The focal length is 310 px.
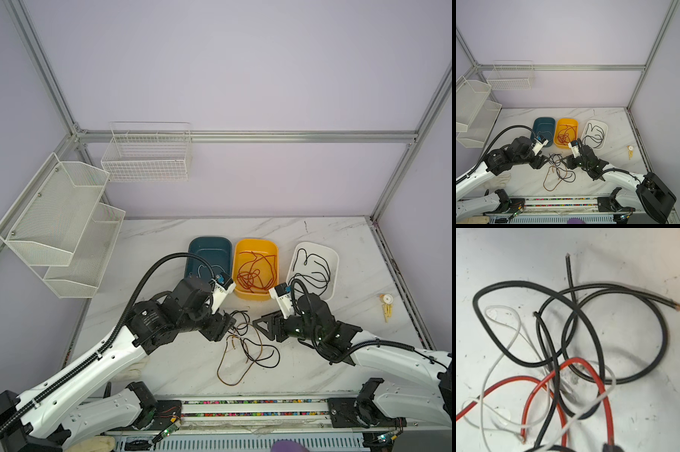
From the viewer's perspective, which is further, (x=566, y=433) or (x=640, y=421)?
(x=566, y=433)

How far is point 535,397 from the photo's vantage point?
0.773 ft

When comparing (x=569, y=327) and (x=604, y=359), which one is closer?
(x=604, y=359)

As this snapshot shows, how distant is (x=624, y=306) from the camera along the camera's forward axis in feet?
0.71

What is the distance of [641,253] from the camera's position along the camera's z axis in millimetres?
220

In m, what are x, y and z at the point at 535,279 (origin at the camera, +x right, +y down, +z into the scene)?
(-0.029, -0.050, 0.263)

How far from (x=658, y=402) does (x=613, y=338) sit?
0.05 metres

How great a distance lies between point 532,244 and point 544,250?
17 millimetres

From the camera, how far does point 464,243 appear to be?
1.078 feet

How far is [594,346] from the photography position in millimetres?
209

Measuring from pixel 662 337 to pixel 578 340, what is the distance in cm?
5.7

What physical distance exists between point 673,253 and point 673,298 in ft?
0.10

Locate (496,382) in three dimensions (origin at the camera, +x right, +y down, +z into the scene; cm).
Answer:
(-6.1, 3.2, 25.8)

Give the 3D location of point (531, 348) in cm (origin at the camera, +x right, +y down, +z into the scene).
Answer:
(-3.0, 0.5, 24.8)

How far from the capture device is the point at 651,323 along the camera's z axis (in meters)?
0.21

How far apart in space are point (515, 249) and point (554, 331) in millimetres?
95

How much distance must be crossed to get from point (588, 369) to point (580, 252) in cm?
9.1

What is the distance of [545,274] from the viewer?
0.26 m

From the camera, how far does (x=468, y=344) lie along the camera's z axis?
11.21 inches

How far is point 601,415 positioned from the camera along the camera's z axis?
8.23 inches
